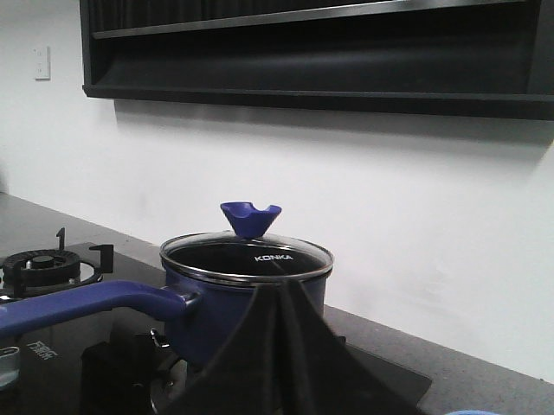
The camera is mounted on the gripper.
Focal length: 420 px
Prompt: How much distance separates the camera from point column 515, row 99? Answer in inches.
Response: Around 17.7 inches.

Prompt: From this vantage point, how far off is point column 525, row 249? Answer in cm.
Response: Estimated at 51.6 centimetres.

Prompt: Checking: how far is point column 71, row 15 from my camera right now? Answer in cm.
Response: Depth: 106.6 centimetres.

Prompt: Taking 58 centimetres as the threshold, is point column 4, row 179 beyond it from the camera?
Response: yes

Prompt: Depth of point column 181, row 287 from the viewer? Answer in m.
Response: About 0.366 metres.

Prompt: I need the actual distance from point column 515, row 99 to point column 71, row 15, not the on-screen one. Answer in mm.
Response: ~1046 millimetres

